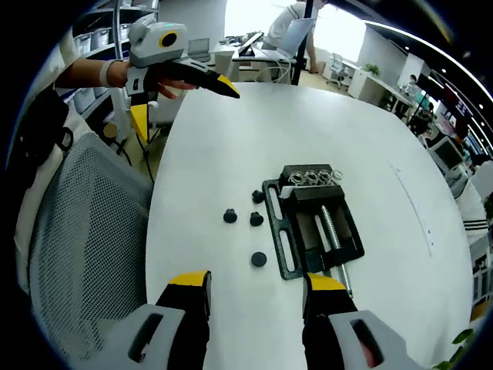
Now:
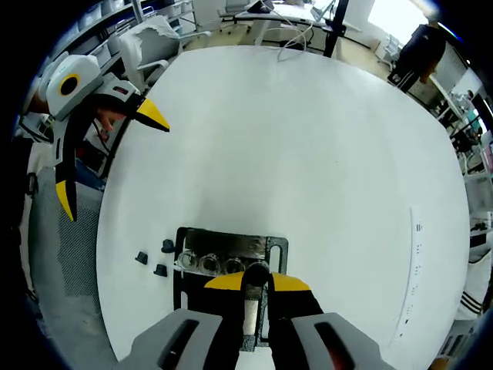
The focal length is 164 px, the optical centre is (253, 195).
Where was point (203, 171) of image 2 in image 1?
[264, 147]
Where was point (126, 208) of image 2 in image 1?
[195, 181]
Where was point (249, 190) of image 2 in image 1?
[299, 154]
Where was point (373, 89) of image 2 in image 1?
[339, 99]
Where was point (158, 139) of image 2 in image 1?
[212, 133]
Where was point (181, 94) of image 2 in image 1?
[215, 108]
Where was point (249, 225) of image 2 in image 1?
hidden
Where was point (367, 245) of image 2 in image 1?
[375, 177]
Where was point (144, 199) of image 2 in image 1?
[216, 170]
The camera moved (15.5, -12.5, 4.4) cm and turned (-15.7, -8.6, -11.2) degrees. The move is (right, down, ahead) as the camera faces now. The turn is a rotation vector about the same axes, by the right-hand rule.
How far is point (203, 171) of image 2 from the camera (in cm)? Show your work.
In image 1: (264, 147)
Lens distortion: small
Without the rotation = (264, 147) rotated by (15.7, 8.6, 11.2) degrees = (308, 97)
Disparity in x = 308 - 203 = 105 px
Pixels from centre = 308 - 253 = 55 px
Depth = (focal length × move right - pixels from centre × move ahead) / disparity = (164 × 15.5 - 55 × 4.4) / 105 = (2542 - 242) / 105 = 2300 / 105 = 21.9 cm
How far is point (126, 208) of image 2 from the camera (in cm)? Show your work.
In image 1: (195, 181)
Lens distortion: too large to triangulate
Estimated depth ≈ 19.8 cm
